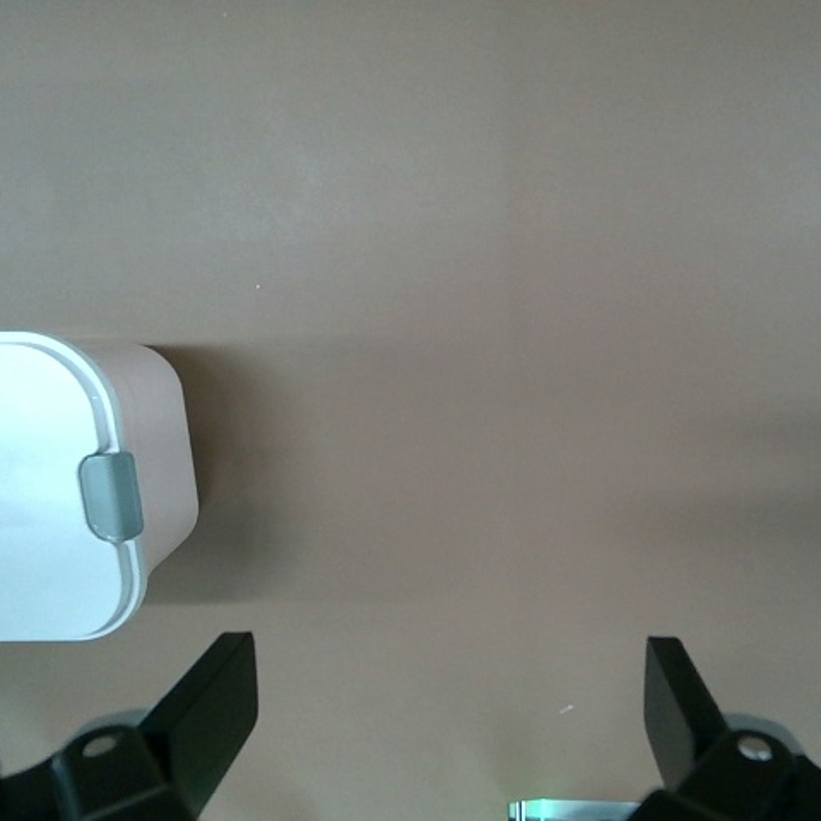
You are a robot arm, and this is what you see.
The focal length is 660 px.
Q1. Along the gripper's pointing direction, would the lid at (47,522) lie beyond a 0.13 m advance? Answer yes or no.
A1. Yes

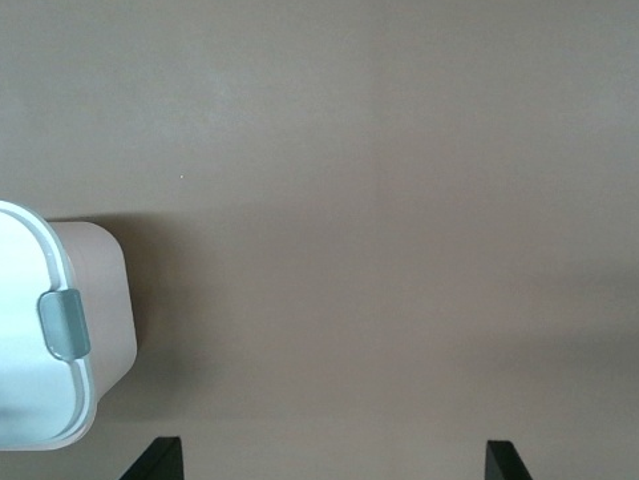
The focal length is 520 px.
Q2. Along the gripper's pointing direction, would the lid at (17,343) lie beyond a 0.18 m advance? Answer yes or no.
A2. Yes

